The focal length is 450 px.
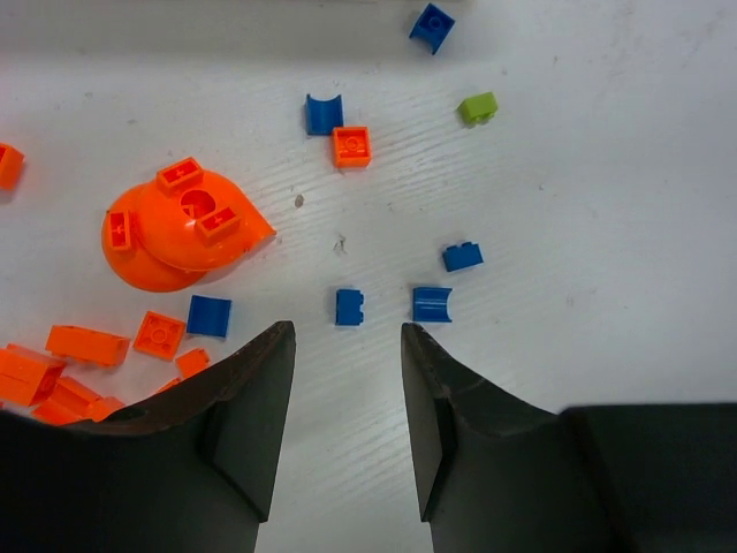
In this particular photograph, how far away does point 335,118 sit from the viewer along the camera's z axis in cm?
20.6

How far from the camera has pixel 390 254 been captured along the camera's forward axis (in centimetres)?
21.1

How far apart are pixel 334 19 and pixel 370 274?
0.13 m

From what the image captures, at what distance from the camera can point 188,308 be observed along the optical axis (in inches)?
7.44

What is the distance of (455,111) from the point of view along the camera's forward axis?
0.740 feet

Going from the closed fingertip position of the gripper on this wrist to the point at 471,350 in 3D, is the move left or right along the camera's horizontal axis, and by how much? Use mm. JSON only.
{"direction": "right", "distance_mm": 54}

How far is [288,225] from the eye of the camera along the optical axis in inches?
7.95

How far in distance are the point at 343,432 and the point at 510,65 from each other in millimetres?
203

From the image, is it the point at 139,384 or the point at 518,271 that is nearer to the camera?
the point at 139,384

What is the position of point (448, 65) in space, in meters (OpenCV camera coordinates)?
(0.039, -0.111, 0.228)

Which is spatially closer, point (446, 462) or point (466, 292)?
point (446, 462)

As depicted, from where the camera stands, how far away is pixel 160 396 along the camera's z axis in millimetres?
86

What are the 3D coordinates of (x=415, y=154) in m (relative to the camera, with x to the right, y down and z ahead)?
(0.021, -0.062, 0.218)

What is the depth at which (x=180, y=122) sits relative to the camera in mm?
196

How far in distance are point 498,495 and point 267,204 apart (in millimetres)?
169

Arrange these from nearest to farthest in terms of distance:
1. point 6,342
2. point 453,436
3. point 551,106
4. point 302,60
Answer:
point 453,436 < point 6,342 < point 302,60 < point 551,106

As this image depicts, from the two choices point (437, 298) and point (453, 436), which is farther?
point (437, 298)

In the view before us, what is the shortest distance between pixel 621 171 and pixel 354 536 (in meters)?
0.23

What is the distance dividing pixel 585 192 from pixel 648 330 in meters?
0.08

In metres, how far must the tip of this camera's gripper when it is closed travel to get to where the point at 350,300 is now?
0.05

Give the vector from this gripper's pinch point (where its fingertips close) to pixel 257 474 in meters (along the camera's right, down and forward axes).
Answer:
(-0.019, 0.025, -0.052)

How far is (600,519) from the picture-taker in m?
0.03

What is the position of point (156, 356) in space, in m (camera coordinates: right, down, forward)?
(-0.089, 0.030, 0.184)

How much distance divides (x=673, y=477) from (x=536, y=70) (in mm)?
252

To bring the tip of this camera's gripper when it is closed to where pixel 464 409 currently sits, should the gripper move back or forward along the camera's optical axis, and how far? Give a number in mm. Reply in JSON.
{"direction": "back", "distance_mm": 72}

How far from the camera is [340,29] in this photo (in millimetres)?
217

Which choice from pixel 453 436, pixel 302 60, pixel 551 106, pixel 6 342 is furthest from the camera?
pixel 551 106
